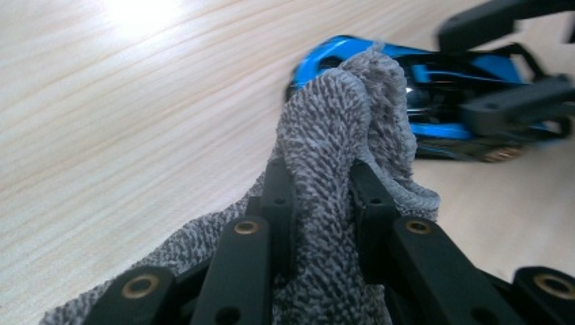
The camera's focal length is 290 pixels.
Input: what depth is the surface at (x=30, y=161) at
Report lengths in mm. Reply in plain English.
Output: Looks like 127 mm.
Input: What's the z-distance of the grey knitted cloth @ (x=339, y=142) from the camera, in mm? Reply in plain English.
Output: I'd say 77 mm.
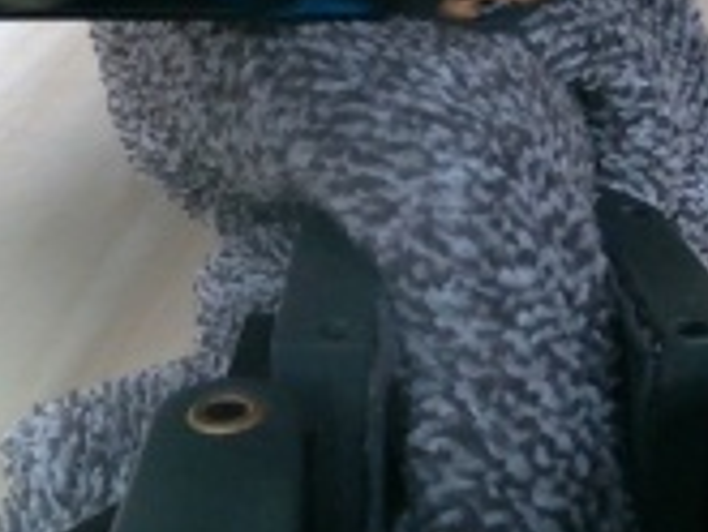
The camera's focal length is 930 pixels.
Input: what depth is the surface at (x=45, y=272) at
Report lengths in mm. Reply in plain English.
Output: Looks like 148 mm.
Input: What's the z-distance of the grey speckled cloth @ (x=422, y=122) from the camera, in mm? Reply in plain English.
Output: I'd say 76 mm.
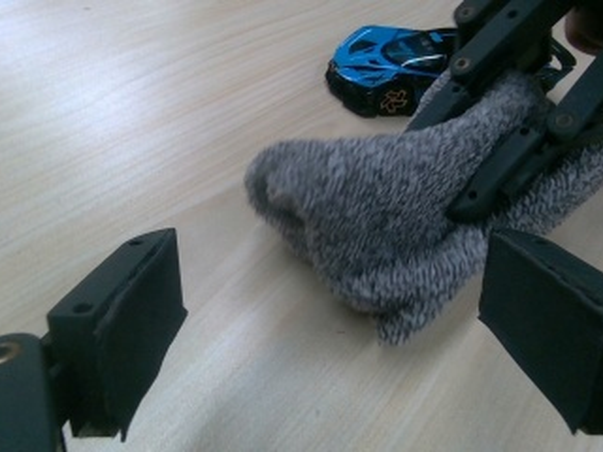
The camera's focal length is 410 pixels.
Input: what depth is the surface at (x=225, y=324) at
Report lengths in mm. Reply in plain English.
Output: Looks like 155 mm.
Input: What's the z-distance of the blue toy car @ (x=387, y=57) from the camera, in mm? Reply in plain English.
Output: I'd say 251 mm.
